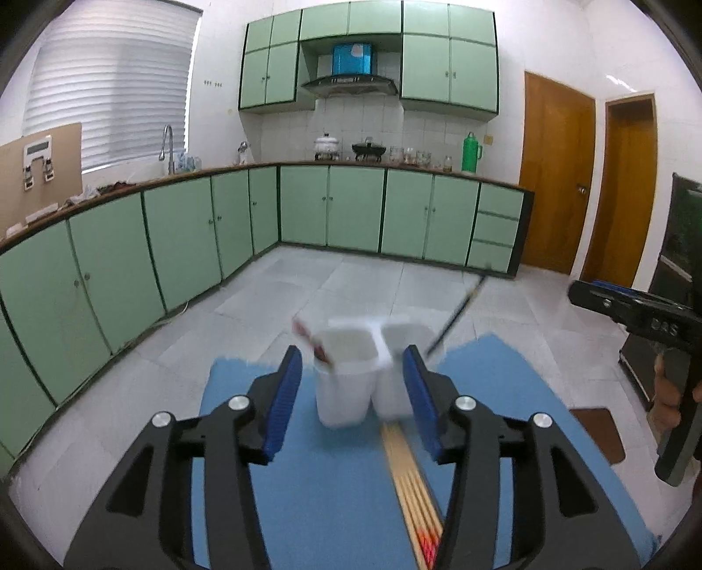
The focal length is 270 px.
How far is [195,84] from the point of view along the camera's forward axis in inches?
56.74

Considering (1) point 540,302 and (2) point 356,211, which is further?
(2) point 356,211

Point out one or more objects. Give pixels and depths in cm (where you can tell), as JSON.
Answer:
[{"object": "red-handled utensil", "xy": [309, 340]}, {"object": "blue mat", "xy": [325, 496], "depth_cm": 22.9}, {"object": "white two-cup utensil holder", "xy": [351, 377], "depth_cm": 25.7}, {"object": "green thermos", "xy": [470, 152], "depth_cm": 172.5}]

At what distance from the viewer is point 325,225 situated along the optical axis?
2.267 m

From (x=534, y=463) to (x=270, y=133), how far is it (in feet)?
10.349

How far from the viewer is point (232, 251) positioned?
1.738 m

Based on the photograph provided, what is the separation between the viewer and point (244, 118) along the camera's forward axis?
2.175 meters

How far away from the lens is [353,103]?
2183 mm

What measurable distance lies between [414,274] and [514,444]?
1994 mm

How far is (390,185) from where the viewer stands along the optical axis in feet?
6.440

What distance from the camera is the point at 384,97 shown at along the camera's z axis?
6.850ft

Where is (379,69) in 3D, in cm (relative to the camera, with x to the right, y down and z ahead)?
(25.4, -210.5, 196.0)

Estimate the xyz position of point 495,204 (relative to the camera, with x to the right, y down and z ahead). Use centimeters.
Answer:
(108.1, -63.0, 178.2)

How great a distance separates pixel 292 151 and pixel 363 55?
1.270m

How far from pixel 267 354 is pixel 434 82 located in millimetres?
2180

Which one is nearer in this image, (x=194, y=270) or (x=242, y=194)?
(x=194, y=270)

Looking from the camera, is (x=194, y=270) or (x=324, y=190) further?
(x=324, y=190)

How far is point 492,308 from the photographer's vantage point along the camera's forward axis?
1593 mm
